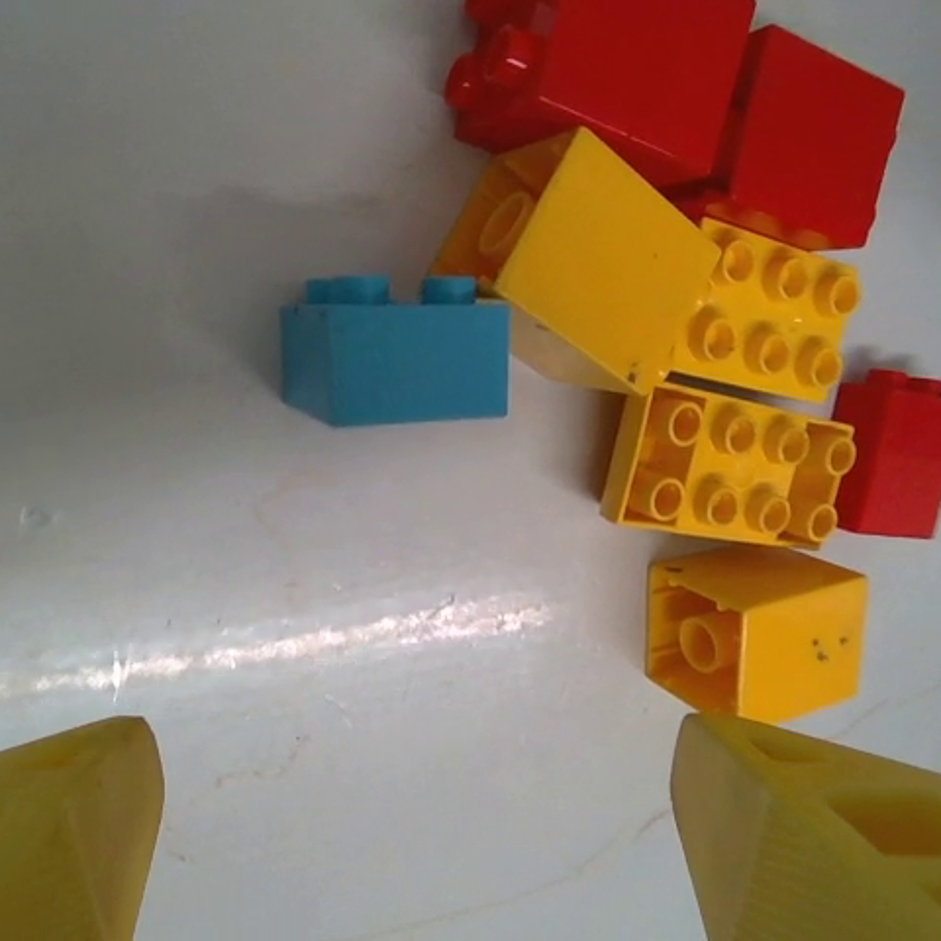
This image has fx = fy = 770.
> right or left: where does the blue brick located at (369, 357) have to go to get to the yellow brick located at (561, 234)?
right
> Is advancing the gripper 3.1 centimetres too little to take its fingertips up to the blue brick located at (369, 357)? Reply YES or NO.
YES
